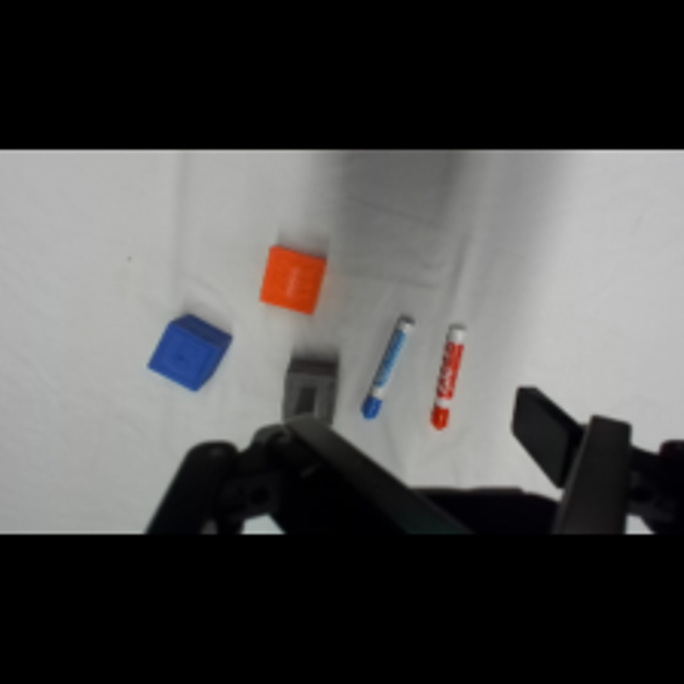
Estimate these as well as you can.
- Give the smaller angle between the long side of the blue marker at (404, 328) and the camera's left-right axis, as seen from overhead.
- 69°
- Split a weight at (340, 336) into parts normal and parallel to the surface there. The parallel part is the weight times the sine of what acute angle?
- 0°
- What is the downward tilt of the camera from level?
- 77°
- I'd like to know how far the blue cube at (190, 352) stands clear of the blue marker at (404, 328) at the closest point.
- 16.4 cm
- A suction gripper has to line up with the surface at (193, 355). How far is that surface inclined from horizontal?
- 2°
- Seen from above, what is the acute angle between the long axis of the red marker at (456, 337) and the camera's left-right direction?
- 81°
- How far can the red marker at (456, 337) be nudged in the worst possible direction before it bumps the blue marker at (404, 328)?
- 4.3 cm
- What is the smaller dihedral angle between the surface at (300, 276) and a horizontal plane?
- 1°
